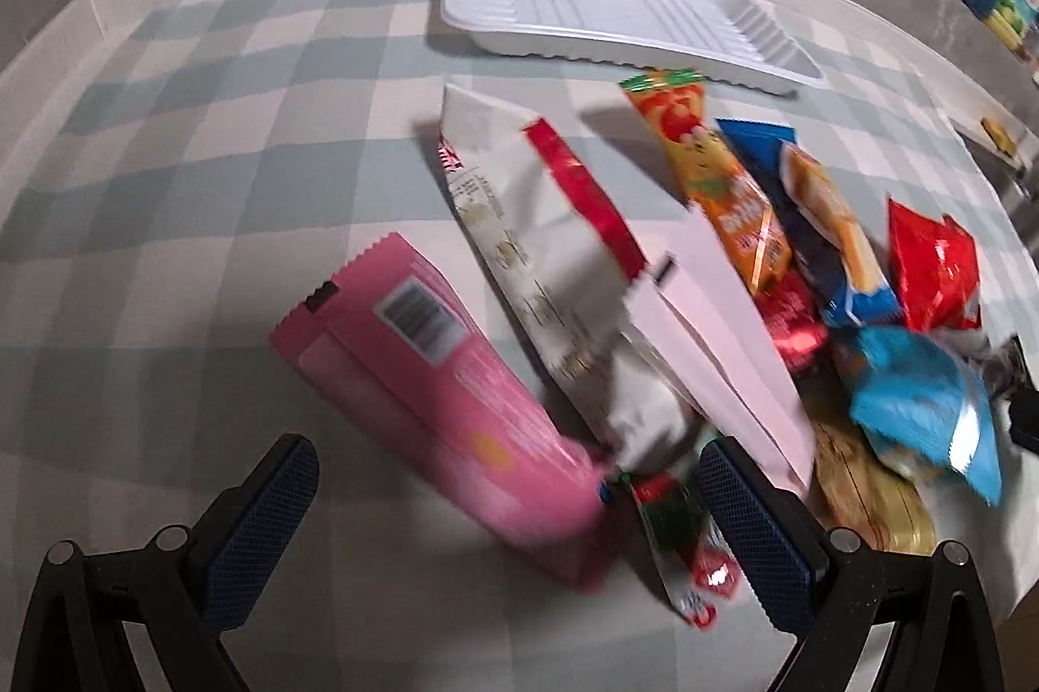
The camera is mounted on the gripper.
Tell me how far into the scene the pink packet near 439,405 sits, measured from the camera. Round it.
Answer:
Close to 12cm.
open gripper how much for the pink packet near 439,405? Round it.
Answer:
Probably around 4cm.
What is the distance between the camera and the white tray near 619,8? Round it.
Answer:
About 31cm from the camera.
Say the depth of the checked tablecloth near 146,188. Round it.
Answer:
Maybe 18cm.
